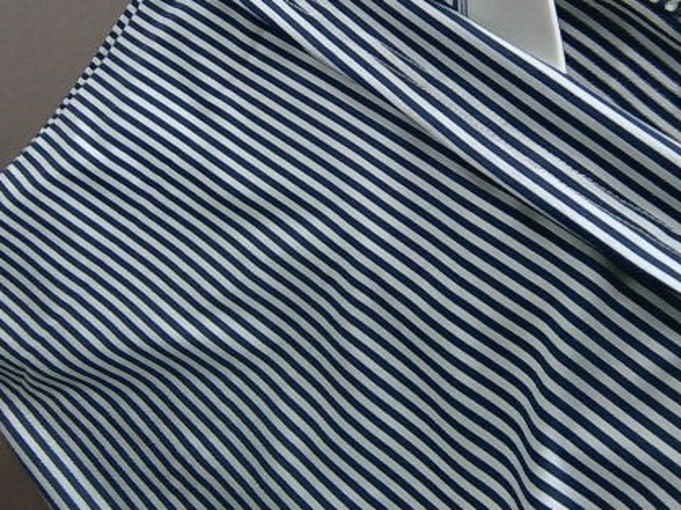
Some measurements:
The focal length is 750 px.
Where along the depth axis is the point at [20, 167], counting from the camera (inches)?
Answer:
Around 14.5 in.
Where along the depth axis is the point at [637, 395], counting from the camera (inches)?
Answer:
Around 9.7 in.
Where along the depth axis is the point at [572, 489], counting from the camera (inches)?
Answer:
Around 9.9 in.
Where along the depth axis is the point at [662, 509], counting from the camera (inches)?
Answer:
Around 9.4 in.
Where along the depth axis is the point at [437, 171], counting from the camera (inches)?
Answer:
Around 11.1 in.
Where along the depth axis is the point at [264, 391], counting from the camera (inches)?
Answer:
Around 12.1 in.
